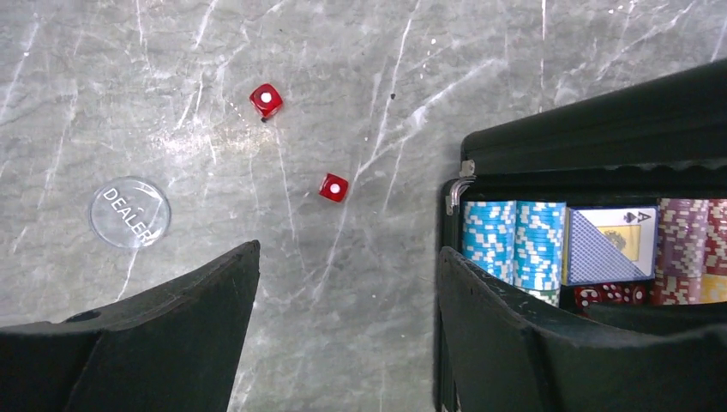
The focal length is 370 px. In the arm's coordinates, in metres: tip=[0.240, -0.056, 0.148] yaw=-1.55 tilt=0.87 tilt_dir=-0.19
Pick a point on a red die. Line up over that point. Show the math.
Red die: pixel (266, 99)
Where the gripper would land: (312, 222)
Gap right in the picture ≈ -0.034 m
Gap up in the picture ≈ 0.088 m
Picture right, in the arm's axes = (cos(yaw), sin(yaw)) = (cos(-1.55), sin(-1.55)) = (0.021, -1.000)
Picture up, in the arm's axes = (-sin(yaw), cos(yaw)) = (1.000, 0.021)
Move = gap right × picture right + gap up × picture up = -0.034 × (0.021, -1.000) + 0.088 × (1.000, 0.021) = (0.087, 0.036) m
New position = tip + move = (0.240, -0.056) + (0.087, 0.036) = (0.327, -0.020) m
Distance to move = √(0.087² + 0.036²) = 0.094 m
Lined up before the move (within 0.02 m)? 0.094 ≥ 0.02, so no
